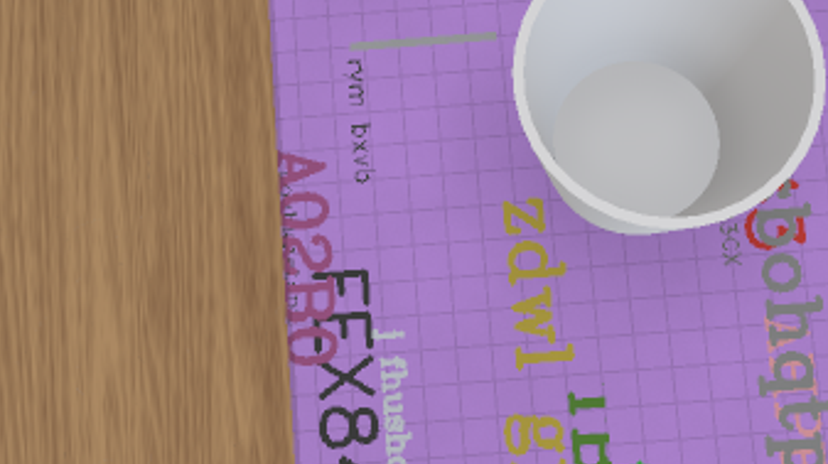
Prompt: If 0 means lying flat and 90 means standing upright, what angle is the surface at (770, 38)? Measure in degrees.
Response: 82

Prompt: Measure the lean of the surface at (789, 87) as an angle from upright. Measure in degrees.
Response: 8

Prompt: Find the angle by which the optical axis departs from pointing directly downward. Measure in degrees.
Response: 9

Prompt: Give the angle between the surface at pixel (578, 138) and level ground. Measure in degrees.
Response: 0

